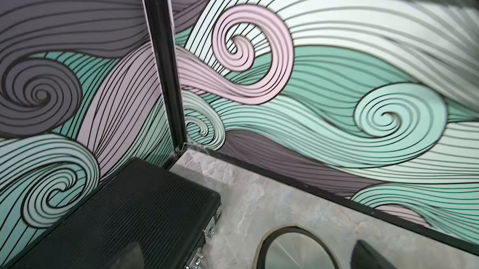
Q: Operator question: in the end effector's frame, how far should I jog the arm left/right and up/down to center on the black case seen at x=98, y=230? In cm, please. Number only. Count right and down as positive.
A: (-22.2, 17.8)
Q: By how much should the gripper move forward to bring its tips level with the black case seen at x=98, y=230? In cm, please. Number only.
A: 15.2
